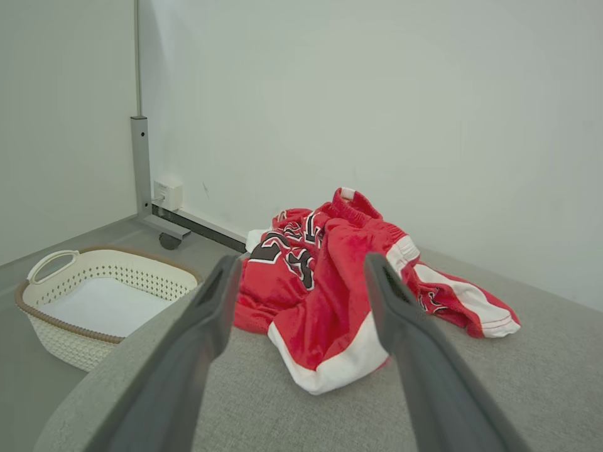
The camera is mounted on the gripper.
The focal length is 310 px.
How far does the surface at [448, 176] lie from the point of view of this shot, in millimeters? 686 millimeters
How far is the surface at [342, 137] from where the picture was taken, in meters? 0.752 meters
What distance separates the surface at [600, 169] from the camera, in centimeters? 57.4 centimeters
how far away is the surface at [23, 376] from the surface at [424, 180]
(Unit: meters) 0.871 meters
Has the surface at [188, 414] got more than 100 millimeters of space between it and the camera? no
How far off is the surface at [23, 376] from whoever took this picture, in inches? 20.5 inches
